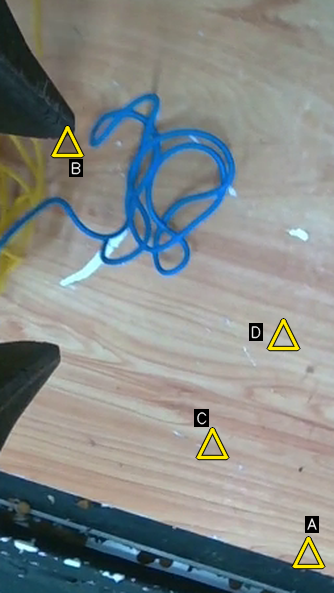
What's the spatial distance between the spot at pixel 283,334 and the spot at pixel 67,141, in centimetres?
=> 10.1 centimetres
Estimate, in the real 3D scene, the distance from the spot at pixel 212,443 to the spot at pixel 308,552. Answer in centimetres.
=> 6.2 centimetres
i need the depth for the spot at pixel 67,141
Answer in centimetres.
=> 18.9 centimetres
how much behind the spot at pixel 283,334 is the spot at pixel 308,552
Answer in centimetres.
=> 3.8 centimetres
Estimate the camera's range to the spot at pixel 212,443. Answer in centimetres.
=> 23.0 centimetres
